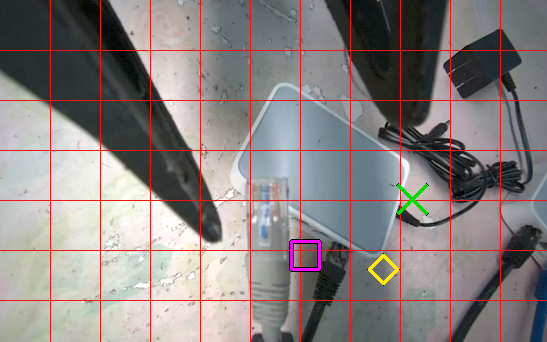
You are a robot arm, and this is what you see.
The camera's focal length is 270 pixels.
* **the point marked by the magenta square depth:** 17.2 centimetres.
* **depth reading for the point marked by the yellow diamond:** 18.5 centimetres.
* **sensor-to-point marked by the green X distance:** 20.8 centimetres.
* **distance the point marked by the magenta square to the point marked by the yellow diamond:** 5.8 centimetres.
